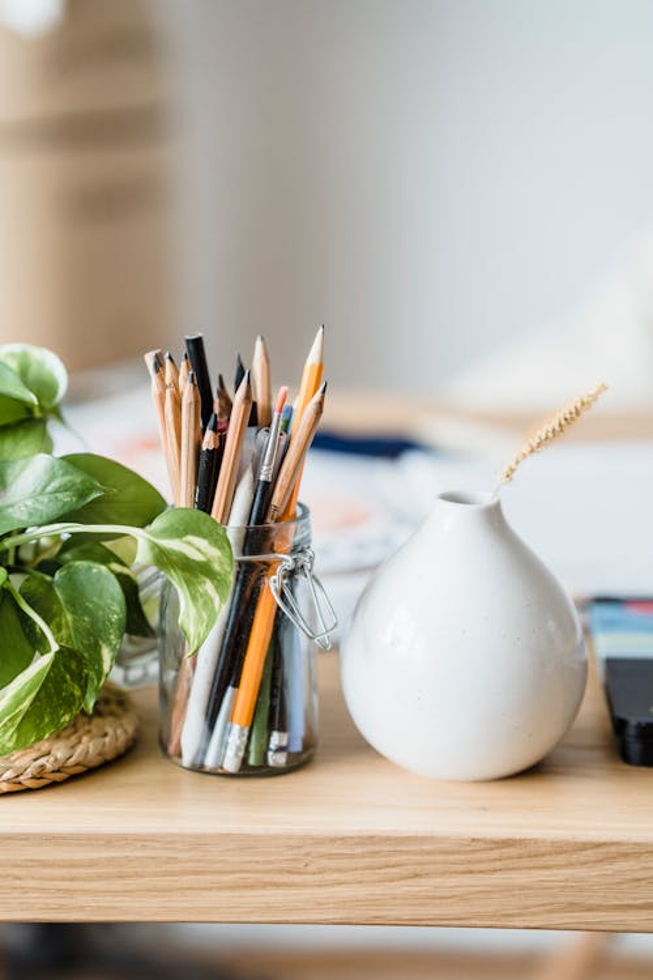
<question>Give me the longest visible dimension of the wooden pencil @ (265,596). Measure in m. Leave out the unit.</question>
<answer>0.178</answer>
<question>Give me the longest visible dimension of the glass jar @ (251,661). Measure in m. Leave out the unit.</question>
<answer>0.114</answer>
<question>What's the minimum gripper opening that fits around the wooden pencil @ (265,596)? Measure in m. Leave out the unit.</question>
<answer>0.006</answer>
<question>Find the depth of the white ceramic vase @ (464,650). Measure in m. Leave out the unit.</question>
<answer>0.763</answer>
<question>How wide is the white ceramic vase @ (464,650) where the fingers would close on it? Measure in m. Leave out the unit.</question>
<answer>0.097</answer>
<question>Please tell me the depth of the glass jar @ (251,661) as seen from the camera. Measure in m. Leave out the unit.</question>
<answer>0.770</answer>
